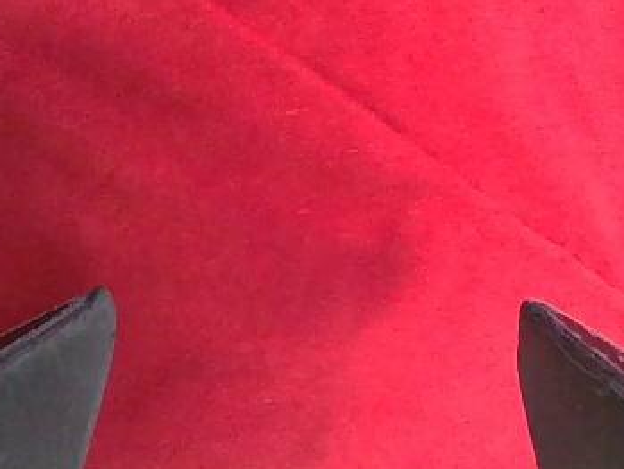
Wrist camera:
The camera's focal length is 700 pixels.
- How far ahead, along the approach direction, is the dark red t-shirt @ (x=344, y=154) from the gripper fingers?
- 53 millimeters.
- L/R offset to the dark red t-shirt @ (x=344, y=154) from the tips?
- 6 millimeters right.
